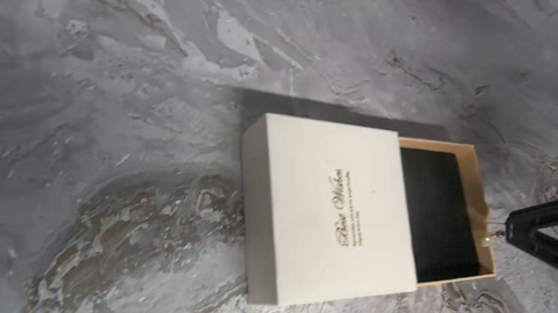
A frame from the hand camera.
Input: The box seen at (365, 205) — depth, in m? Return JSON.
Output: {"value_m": 0.234}
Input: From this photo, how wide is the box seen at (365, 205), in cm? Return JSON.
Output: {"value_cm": 9.0}
